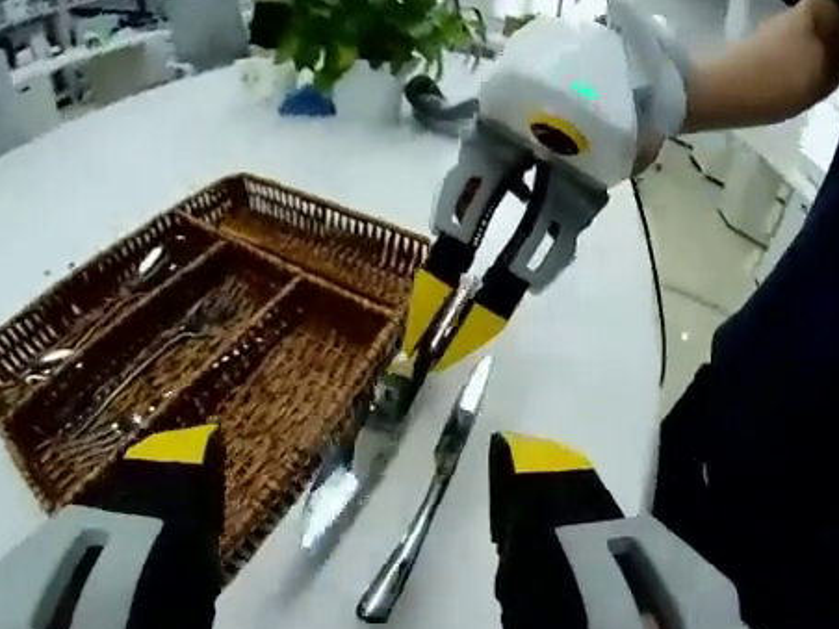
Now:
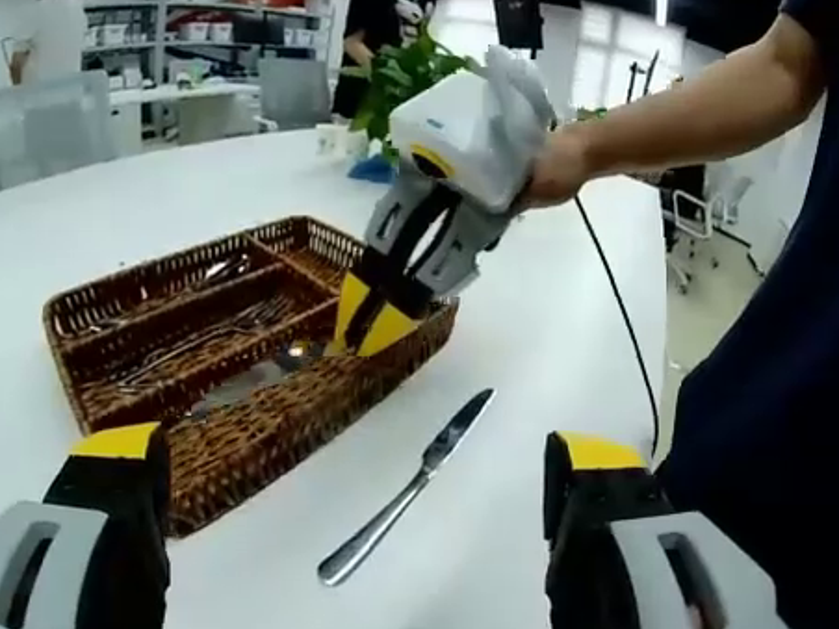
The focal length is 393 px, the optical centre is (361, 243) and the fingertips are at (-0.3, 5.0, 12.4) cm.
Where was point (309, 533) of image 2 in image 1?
[333, 574]
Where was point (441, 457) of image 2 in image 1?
[455, 452]
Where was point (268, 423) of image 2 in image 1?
[257, 454]
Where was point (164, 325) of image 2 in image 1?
[111, 347]
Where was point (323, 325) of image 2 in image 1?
[293, 311]
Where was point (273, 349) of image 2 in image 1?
[240, 358]
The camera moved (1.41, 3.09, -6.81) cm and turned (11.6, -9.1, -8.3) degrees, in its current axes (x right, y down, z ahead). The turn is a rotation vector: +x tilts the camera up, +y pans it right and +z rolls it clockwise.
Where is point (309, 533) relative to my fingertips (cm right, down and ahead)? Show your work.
In image 1: (333, 574)
Lens distortion: too large to triangulate
Depth ≈ 19.2 cm
Right of the camera ≈ -3.3 cm
Down from the camera ≈ 17.9 cm
Offset = (right, down, depth) - fingertips = (-3.3, 17.9, 19.2) - (-0.3, 5.0, 12.4) = (-3.0, 12.9, 6.8) cm
Between the fingers? no
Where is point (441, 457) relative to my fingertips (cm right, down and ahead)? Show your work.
In image 1: (455, 452)
Lens distortion: large, but it has little effect on this depth
With the camera's turn undone = (455, 452) rotated by (-11.6, 9.1, 8.3) degrees = (500, 603)
Parallax in y = 603 - 457 = 146 px
Pixels from centre = 603 - 243 = 360 px
Depth = (focal length * move down - pixels from centre * move ahead) / parallax = (393 * 3.09 - 360 * (-6.81)) / 146 = (1214.37 - (-2451.6)) / 146 = 3665.97 / 146 = 25.1 cm
Right of the camera ≈ 5.8 cm
Down from the camera ≈ 15.6 cm
Offset = (right, down, depth) - fingertips = (5.8, 15.6, 25.1) - (-0.3, 5.0, 12.4) = (6.1, 10.6, 12.7) cm
Between the fingers? no
